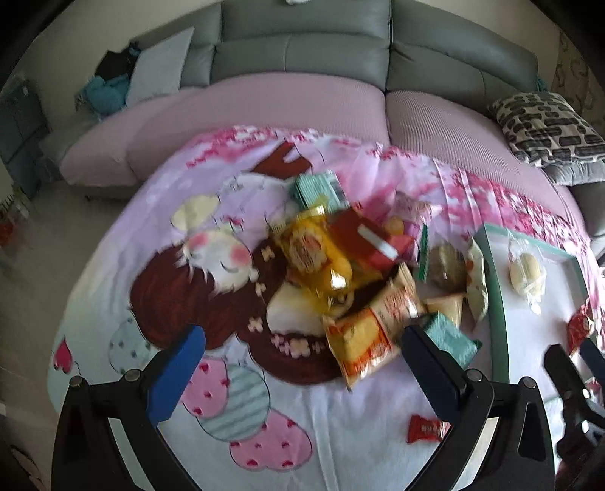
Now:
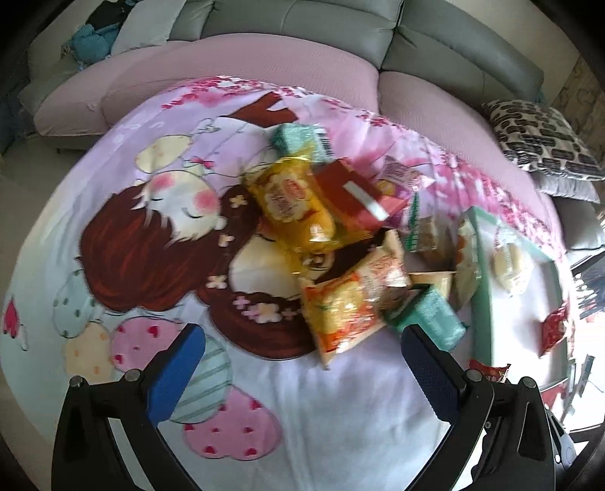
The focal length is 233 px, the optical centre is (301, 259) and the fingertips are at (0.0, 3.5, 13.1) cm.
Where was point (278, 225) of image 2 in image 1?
[303, 275]
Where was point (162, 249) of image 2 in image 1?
[207, 300]
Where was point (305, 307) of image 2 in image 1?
[330, 342]
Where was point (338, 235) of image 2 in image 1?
[355, 277]
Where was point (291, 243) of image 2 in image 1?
[314, 289]
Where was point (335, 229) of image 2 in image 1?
[352, 272]
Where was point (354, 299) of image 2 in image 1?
[371, 331]
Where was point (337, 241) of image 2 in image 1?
[354, 282]
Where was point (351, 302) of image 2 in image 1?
[368, 334]
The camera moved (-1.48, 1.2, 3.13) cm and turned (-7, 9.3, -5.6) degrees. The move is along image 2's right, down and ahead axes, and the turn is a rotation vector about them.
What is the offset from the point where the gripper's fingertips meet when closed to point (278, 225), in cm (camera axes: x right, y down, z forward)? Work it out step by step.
Match in image 1: (303, 275)
Lens distortion: small
Without the rotation = (303, 275) rotated by (7, -9.3, 5.6) degrees = (265, 245)
Parallax in y = 245 - 225 = 20 px
Pixels from centre = 245 - 259 = -14 px
Depth = (focal length · move down - pixels from centre · move ahead) / parallax = (233 · 1.2 - (-14) · 3.13) / 20 = (279.6 - (-43.82)) / 20 = 323.42 / 20 = 16.2 cm
Right of the camera = (x - centre x) · depth / focal length = (278 - 301) · 16.2 / 233 = -1.6 cm
Down from the camera = (y - centre y) · depth / focal length = (225 - 259) · 16.2 / 233 = -2.4 cm
From the fingertips = (right, down, depth) - fingertips = (-1.6, -2.4, 16.2) - (0.0, 3.5, 13.1) = (-1.6, -5.9, 3.1) cm
Between the fingers? no
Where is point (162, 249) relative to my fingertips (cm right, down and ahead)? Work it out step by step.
Match in image 1: (207, 300)
Lens distortion: too large to triangulate
Depth by eye ≈ 16.5 cm
Right of the camera ≈ -11.3 cm
Down from the camera ≈ -0.8 cm
From the fingertips = (right, down, depth) - fingertips = (-11.3, -0.8, 16.5) - (0.0, 3.5, 13.1) = (-11.3, -4.3, 3.4) cm
Between the fingers? no
